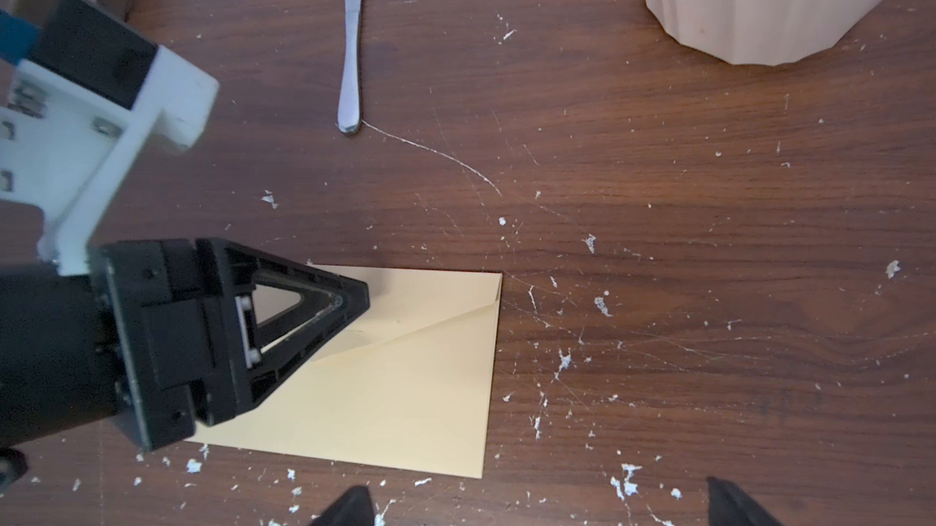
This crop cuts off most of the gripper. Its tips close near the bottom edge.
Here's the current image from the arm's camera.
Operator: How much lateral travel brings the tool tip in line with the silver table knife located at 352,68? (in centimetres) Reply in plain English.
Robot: I need to move sideways to line up with the silver table knife located at 352,68, and the move is 14.6 cm left.
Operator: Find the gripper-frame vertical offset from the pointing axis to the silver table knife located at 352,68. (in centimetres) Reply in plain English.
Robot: The up/down move of the end effector in its own frame that lines it up with the silver table knife located at 352,68 is 10.2 cm up.
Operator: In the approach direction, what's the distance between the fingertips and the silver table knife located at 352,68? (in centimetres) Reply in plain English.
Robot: For the fingertips to be even with the silver table knife located at 352,68, the arm must advance 30.8 cm.
